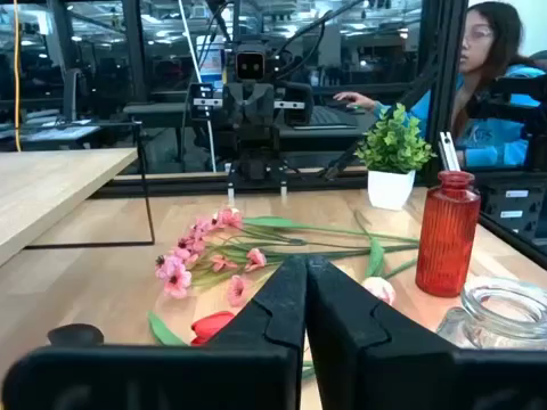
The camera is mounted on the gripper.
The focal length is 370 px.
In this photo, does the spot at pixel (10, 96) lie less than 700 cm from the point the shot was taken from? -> yes
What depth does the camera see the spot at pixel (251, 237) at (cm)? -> 54.2 cm
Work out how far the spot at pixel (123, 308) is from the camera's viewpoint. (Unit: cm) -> 39.5 cm
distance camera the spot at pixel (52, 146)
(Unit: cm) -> 168.2 cm
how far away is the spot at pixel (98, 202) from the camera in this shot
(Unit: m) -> 0.723 m
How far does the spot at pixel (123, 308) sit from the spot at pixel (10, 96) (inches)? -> 136.3 in
